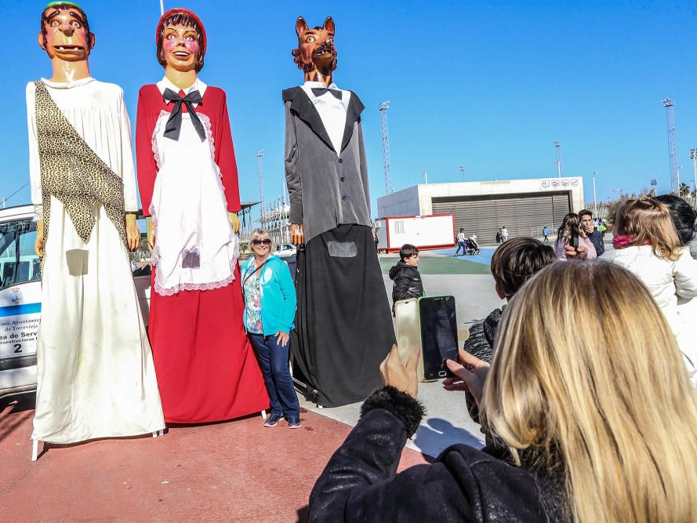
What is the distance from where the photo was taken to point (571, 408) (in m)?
1.27

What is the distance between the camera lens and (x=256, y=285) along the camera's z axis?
5074 millimetres

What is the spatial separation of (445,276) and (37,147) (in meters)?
14.1

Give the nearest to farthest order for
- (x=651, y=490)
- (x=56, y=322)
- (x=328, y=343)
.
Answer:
(x=651, y=490) < (x=56, y=322) < (x=328, y=343)

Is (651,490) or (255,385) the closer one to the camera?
(651,490)

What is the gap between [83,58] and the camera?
492 cm

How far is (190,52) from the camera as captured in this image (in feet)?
16.9

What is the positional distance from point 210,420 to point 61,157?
2.48 metres

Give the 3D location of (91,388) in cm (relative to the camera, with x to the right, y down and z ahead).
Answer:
(-206, 102, 475)

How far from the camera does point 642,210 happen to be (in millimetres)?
3528

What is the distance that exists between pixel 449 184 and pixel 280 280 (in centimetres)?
4460

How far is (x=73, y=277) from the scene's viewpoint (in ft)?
15.2

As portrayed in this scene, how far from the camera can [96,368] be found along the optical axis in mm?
4769

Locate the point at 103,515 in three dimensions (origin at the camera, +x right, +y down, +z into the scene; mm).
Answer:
(-1446, 1497, 3500)

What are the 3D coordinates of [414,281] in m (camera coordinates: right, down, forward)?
(0.71, 0.21, 6.50)

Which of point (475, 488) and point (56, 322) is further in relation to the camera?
point (56, 322)

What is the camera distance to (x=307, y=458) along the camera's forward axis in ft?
14.1

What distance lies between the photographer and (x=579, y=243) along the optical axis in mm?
5929

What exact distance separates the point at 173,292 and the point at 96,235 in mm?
767

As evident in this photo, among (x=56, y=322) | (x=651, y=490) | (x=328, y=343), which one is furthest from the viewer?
(x=328, y=343)

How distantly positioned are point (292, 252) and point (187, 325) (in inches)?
876

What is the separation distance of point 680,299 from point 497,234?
1516 inches

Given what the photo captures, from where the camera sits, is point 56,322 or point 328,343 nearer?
point 56,322
